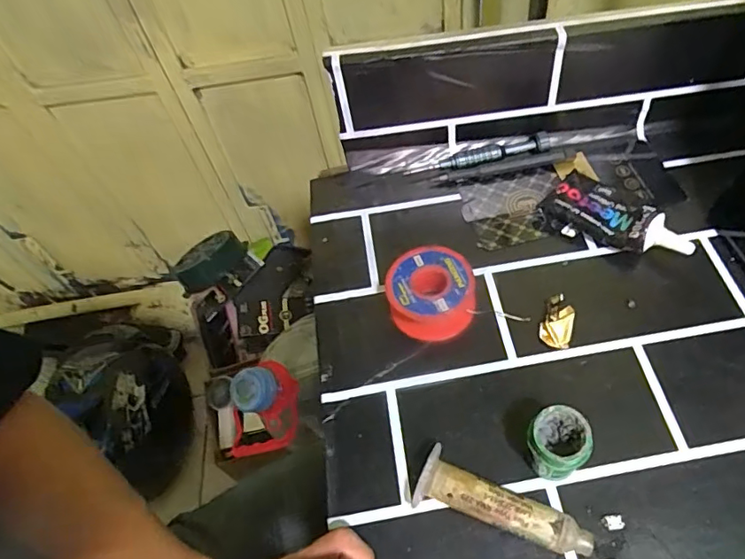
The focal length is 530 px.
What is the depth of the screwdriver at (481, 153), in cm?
40.3
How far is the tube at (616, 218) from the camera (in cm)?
35.7
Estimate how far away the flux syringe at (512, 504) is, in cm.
26.0
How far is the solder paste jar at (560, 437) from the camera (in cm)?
26.9
